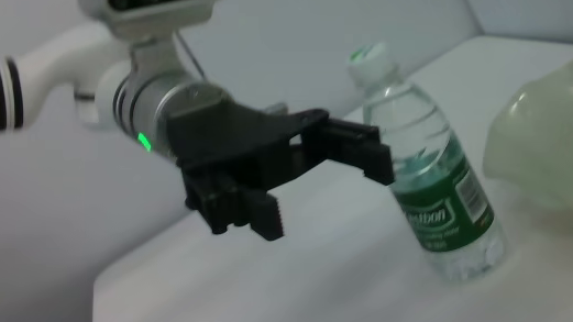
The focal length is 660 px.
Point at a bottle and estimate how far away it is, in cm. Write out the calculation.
Location: (432, 185)
Opposite edges: (365, 49), (480, 275)
Apparent size = √((480 - 365)² + (275 - 49)²) = 254 px
Actual size ≈ 17.8 cm
Depth = focal length · actual size / apparent size = 660 · 17.8 / 254 = 46.3 cm
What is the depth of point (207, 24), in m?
0.84
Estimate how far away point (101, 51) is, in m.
0.50
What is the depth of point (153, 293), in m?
0.68
